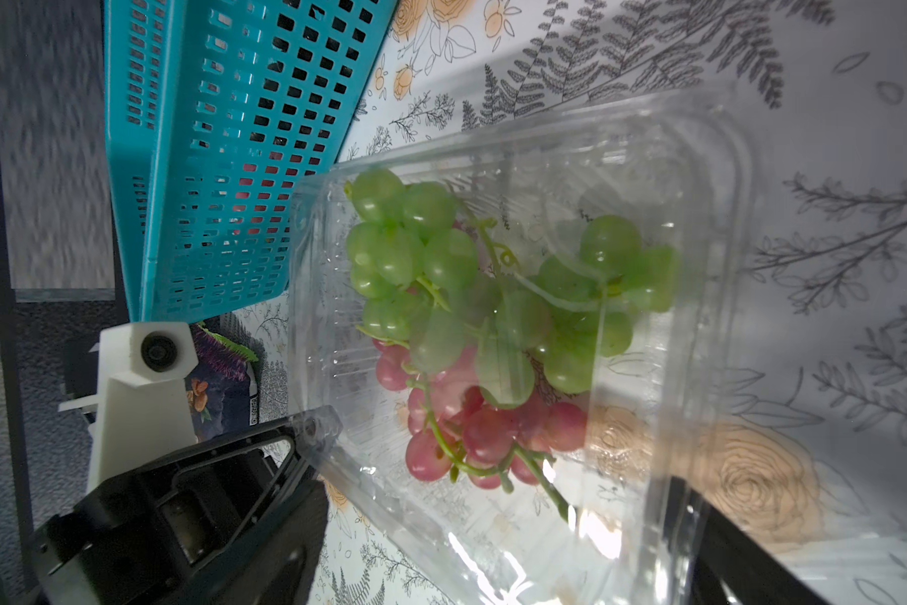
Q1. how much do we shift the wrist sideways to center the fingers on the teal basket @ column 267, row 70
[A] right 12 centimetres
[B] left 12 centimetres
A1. [B]

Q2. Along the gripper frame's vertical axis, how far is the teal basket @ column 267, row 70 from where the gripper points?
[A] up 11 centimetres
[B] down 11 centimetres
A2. [A]

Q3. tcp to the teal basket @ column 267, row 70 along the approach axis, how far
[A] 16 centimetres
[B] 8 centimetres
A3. [A]

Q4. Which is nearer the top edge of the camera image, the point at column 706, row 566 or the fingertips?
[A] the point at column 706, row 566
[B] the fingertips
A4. [B]

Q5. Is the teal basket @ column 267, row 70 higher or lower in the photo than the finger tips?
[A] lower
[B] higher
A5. [B]

